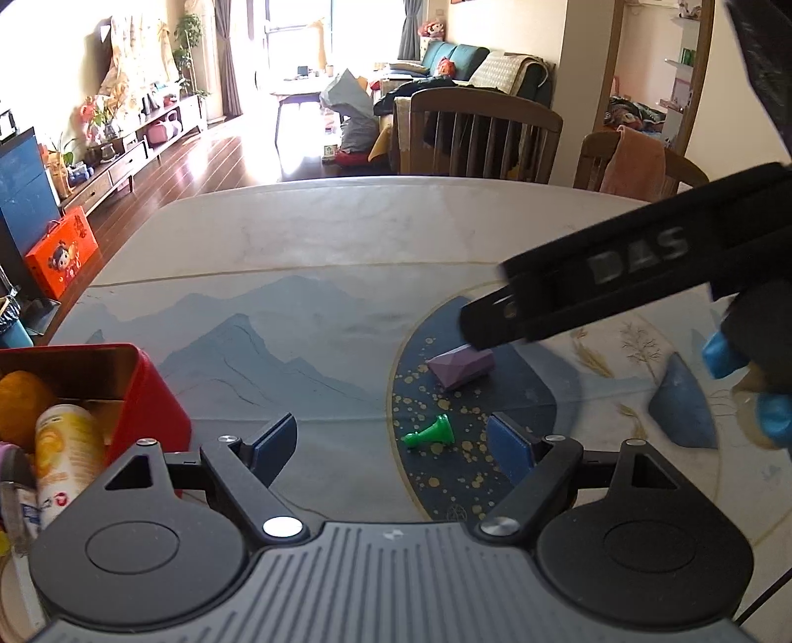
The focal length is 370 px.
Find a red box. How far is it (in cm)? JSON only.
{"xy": [149, 396], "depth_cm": 15.2}
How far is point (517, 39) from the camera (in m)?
1.759
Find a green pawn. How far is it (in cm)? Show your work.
Position in the image: (429, 433)
Edges: (404, 444), (451, 428)
Apparent size = √((451 - 404)² + (444 - 428)²) = 50 px
Real size ≈ 2.6 cm
Distance from the camera = focal length × real size / apparent size = 370 × 2.6 / 50 = 19.2 cm
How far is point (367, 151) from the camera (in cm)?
215.3
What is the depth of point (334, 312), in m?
0.261
